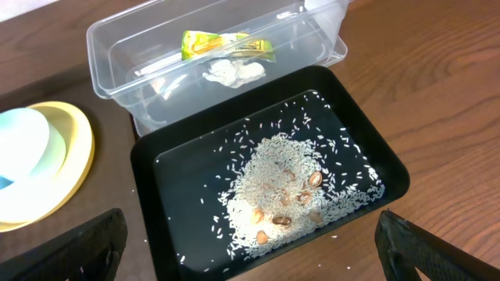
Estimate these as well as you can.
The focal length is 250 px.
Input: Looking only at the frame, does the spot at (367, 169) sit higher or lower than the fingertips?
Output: higher
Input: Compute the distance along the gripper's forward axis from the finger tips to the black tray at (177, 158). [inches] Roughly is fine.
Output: 9in
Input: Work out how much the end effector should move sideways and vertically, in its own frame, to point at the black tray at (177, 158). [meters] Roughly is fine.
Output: left by 0.09m / down by 0.09m
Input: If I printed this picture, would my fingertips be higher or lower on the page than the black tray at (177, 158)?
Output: lower
